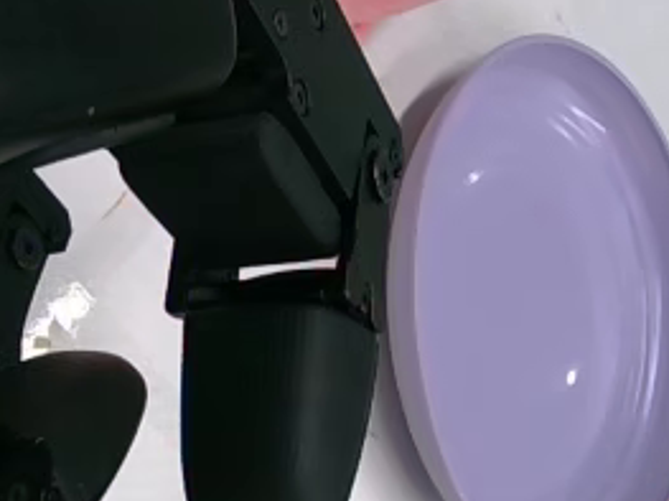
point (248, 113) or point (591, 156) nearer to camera Point (248, 113).
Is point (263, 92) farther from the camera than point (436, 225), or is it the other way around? Point (436, 225).
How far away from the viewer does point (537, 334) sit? 398 mm.
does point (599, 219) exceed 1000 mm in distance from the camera No.
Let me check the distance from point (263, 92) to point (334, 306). 29 mm.
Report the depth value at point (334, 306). 130 mm.
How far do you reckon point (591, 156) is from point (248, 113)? 339 mm.
